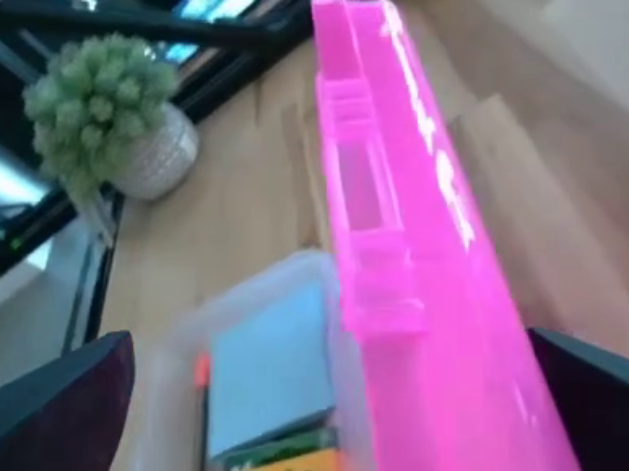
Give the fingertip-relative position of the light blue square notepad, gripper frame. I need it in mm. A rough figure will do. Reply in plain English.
Shift 18 mm to the left, 85 mm down and 126 mm forward.

